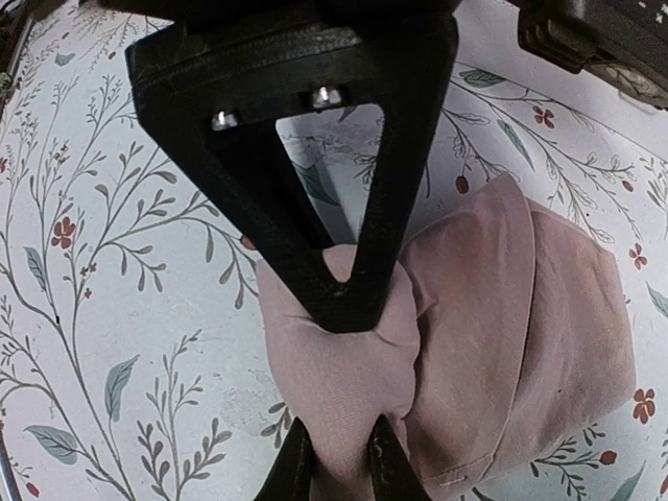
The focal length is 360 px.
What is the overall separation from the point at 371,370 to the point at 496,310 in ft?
0.141

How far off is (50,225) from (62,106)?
8.5 centimetres

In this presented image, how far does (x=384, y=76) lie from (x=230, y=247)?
9.3 cm

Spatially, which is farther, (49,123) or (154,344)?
(49,123)

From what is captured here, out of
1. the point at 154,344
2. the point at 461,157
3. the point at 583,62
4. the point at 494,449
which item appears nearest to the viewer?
the point at 583,62

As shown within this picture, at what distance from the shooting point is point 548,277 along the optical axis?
0.346 feet

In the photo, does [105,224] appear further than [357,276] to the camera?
Yes

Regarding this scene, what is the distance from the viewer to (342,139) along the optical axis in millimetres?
145

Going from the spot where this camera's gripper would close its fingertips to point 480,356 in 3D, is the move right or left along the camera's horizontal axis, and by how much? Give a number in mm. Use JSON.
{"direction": "right", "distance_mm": 43}

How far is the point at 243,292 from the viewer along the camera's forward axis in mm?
123

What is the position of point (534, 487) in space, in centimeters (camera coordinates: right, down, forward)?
(7.4, 8.9, 9.7)

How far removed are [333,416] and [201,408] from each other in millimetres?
56

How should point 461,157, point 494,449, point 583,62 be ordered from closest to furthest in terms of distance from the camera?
point 583,62
point 494,449
point 461,157

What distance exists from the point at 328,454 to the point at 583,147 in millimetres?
176

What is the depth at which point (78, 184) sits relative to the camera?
0.141 meters

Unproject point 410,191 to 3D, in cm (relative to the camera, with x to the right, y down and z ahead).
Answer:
(1.5, -1.1, 7.0)

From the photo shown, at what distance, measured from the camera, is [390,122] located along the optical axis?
0.198 ft

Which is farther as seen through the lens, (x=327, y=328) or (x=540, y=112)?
(x=540, y=112)

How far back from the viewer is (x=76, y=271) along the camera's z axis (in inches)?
4.96

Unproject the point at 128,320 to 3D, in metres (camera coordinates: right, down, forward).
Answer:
(-0.080, 0.028, 0.120)

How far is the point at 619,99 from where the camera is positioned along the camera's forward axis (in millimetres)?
130

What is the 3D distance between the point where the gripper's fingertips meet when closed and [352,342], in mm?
27

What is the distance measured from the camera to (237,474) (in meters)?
0.102

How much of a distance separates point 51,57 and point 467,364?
321 mm

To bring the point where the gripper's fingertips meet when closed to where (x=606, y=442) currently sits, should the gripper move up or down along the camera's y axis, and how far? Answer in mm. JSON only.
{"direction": "down", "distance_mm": 26}

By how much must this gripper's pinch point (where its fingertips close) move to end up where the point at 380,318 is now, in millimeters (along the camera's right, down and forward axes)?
(11, -33, 3)

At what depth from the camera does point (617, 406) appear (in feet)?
0.326
